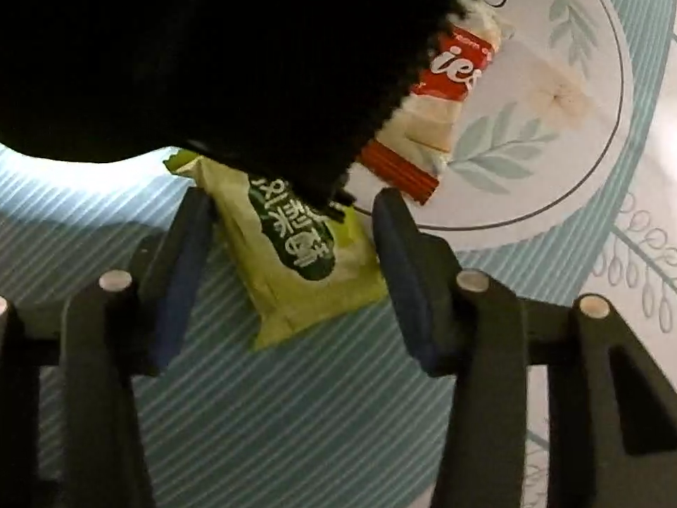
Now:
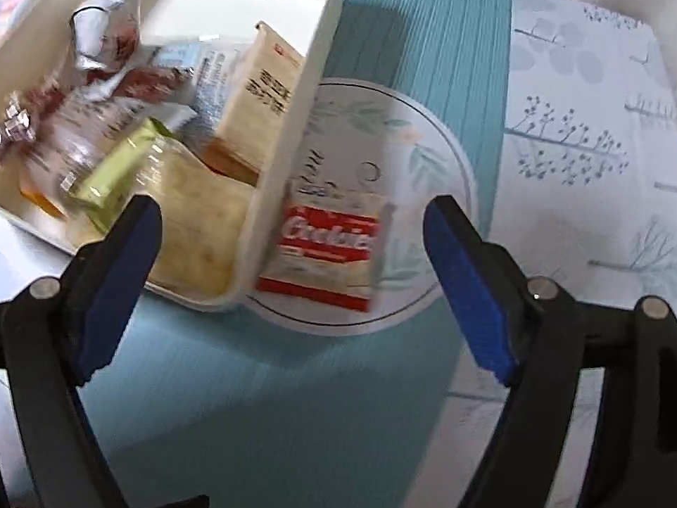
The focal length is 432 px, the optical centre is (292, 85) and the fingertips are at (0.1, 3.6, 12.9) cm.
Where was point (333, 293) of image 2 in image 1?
[392, 154]
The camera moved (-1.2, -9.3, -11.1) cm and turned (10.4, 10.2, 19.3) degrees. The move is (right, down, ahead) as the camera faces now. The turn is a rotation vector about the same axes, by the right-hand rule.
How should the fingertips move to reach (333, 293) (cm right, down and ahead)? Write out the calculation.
In image 1: (392, 154)
Lens distortion: too large to triangulate
Estimated depth ≈ 24.3 cm
Right of the camera ≈ 2.5 cm
Down from the camera ≈ 12.8 cm
Offset = (right, down, depth) - fingertips = (2.5, 12.8, 24.3) - (0.1, 3.6, 12.9) = (2.4, 9.2, 11.4) cm
Between the fingers? no
